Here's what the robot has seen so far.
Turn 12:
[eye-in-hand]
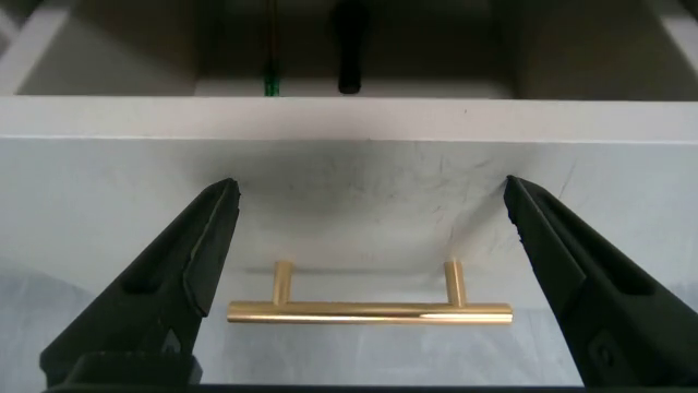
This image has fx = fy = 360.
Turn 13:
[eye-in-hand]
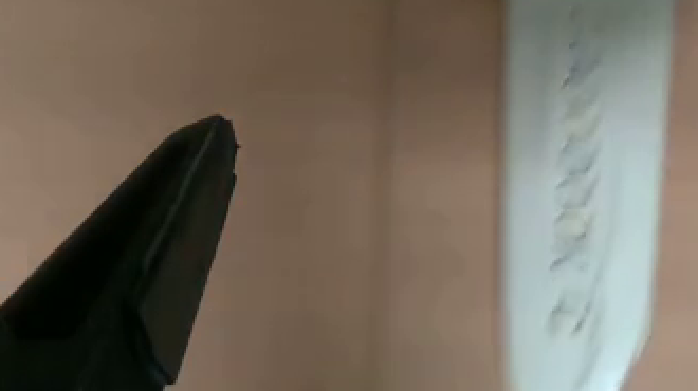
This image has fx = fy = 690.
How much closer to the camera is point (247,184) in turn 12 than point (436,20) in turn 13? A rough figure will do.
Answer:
7 cm.
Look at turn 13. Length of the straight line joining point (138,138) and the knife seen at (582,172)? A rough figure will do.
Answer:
Approx. 14 cm.
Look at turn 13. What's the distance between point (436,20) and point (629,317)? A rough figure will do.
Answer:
Approx. 11 cm.
